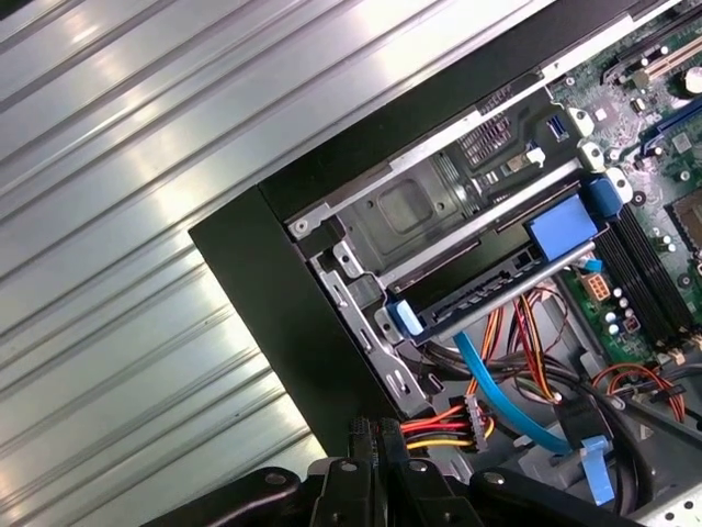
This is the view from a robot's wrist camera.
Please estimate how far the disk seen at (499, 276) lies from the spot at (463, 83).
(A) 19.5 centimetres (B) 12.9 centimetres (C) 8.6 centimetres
C
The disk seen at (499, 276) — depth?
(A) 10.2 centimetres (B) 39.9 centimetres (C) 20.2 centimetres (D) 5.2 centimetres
C
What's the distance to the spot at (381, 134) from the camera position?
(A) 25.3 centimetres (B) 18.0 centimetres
B
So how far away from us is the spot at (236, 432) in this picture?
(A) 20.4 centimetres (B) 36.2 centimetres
B
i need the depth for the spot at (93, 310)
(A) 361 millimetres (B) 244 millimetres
A
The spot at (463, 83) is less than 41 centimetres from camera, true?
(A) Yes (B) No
A
